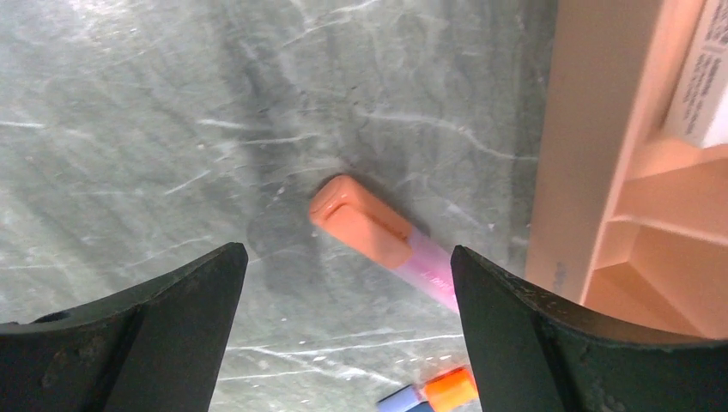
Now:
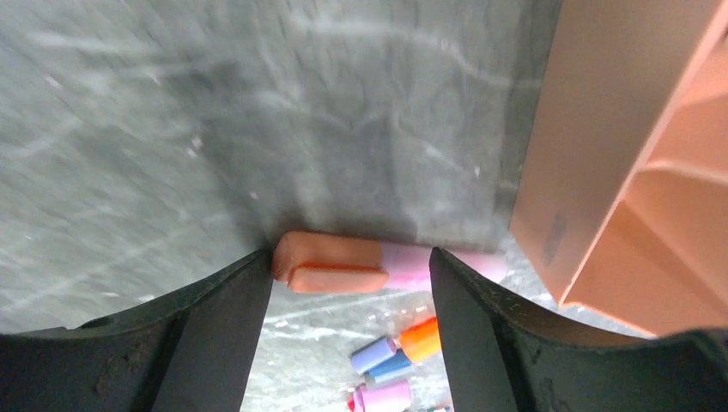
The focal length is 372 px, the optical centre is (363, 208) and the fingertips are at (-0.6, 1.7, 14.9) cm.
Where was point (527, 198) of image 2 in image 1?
[534, 250]
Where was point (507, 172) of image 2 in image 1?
[517, 229]
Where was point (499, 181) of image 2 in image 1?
[510, 236]
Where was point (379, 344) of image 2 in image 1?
[406, 392]
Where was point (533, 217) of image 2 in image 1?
[541, 267]
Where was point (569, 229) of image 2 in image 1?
[568, 275]
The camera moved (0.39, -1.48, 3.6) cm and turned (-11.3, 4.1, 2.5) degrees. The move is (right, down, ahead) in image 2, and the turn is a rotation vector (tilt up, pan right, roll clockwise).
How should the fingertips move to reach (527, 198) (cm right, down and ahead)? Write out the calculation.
In image 1: (534, 250)
Lens distortion: small
Corrected for the turn = (534, 250) rotated by (11.3, -4.1, -2.5) degrees = (503, 170)
Parallax in y = 170 - 198 = -28 px
Pixels from centre = 170 - 208 = -38 px
Depth = (focal length * move down - pixels from centre * move ahead) / parallax = (372 * (-1.48) - (-38) * 3.6) / (-28) = (-550.56 - (-136.8)) / (-28) = -413.76 / (-28) = 14.8 cm
Right of the camera = (x - centre x) * depth / focal length = (527 - 363) * 14.8 / 372 = 6.5 cm
Down from the camera = (y - centre y) * depth / focal length = (198 - 208) * 14.8 / 372 = -0.4 cm
Offset = (right, down, depth) - fingertips = (6.5, -0.4, 14.8) - (-0.6, 1.7, 14.9) = (7.1, -2.1, -0.1) cm
Would closing now pinch that exact spot? no
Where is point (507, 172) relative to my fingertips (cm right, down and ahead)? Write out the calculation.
In image 1: (517, 229)
Lens distortion: small
Corrected for the turn = (517, 229) rotated by (11.3, -4.1, -2.5) degrees = (487, 150)
Parallax in y = 150 - 172 = -22 px
Pixels from centre = 150 - 208 = -58 px
Depth = (focal length * move down - pixels from centre * move ahead) / parallax = (372 * (-1.48) - (-58) * 3.6) / (-22) = (-550.56 - (-208.8)) / (-22) = -341.76 / (-22) = 15.5 cm
Right of the camera = (x - centre x) * depth / focal length = (507 - 363) * 15.5 / 372 = 6.0 cm
Down from the camera = (y - centre y) * depth / focal length = (172 - 208) * 15.5 / 372 = -1.5 cm
Offset = (right, down, depth) - fingertips = (6.0, -1.5, 15.5) - (-0.6, 1.7, 14.9) = (6.6, -3.2, 0.6) cm
Would closing now pinch that exact spot? no
